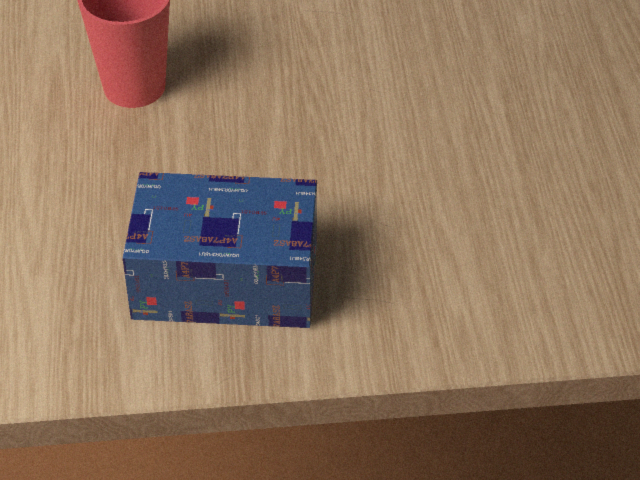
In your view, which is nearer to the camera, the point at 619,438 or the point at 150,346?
the point at 150,346

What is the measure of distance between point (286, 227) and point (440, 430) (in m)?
1.141

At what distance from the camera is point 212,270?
3.053 ft

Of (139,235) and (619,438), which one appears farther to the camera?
(619,438)

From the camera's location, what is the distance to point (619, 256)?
3.317 feet

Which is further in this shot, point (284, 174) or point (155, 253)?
point (284, 174)

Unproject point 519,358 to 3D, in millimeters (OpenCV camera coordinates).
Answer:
(126, 75, 952)

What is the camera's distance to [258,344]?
959 mm

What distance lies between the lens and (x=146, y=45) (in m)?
1.061

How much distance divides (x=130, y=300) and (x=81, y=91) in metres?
0.229

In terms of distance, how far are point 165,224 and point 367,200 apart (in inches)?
6.50

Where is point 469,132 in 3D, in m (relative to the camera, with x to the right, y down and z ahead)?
(0.109, -0.078, 1.092)

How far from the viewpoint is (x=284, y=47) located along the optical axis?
1155 mm

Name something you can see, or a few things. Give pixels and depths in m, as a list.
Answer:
- box [222,250]: 0.931 m

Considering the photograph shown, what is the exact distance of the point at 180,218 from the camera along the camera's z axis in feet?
3.114

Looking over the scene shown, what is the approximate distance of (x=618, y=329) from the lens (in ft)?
3.177

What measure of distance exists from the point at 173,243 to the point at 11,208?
16.2cm

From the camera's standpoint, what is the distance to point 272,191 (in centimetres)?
96.6
